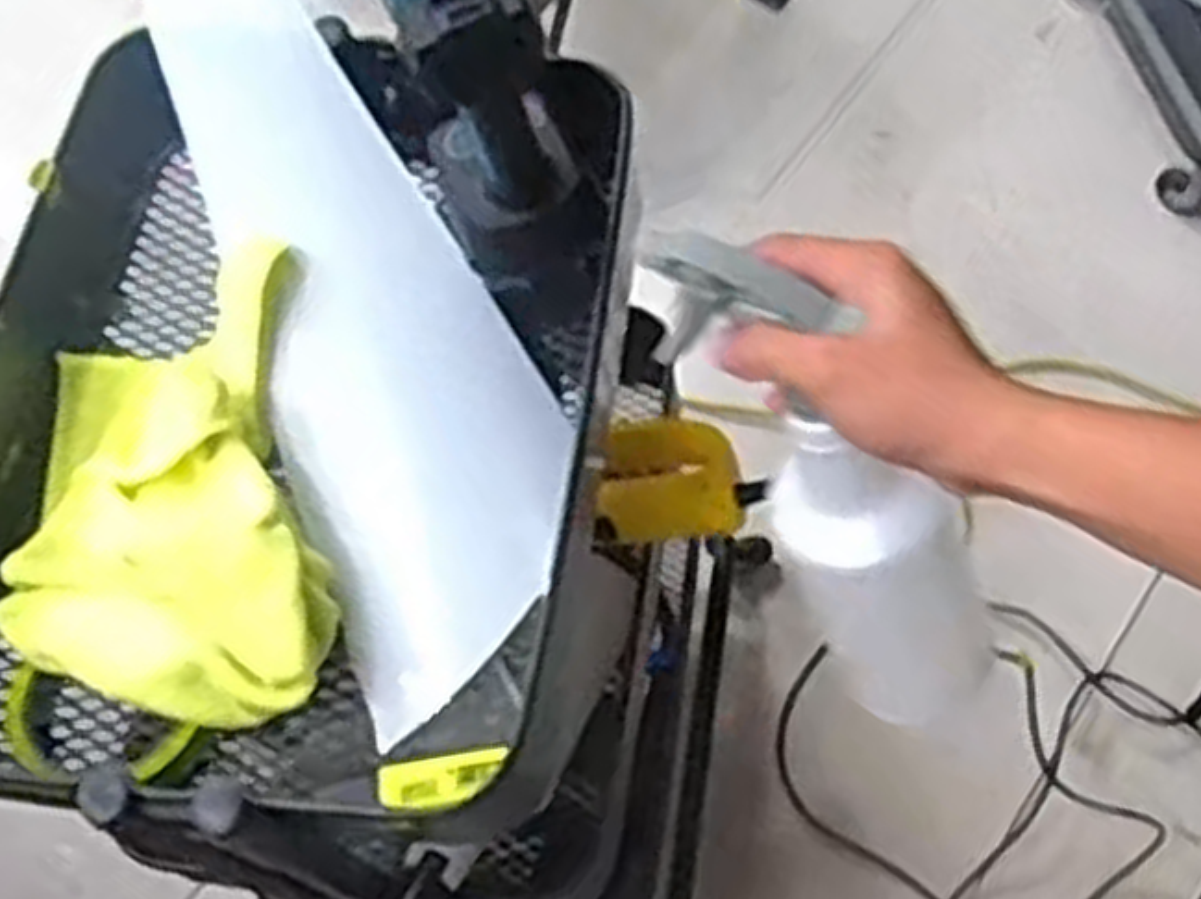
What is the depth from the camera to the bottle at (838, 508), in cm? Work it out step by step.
Edge pixels: (683, 232), (955, 712)
Real size across the line of sight ≈ 24.7 cm
Apparent size = √((955 - 683)² + (712 - 232)²) = 552 px
Focal length ≈ 1450 px
Distance = focal length · real size / apparent size = 1450 · 24.7 / 552 = 64.9 cm
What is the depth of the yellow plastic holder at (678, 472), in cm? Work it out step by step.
Edge pixels: (594, 506), (745, 506)
Real size across the line of sight ≈ 9.2 cm
Apparent size = 745 - 594 = 151 px
Distance = focal length · real size / apparent size = 1450 · 9.2 / 151 = 88.3 cm
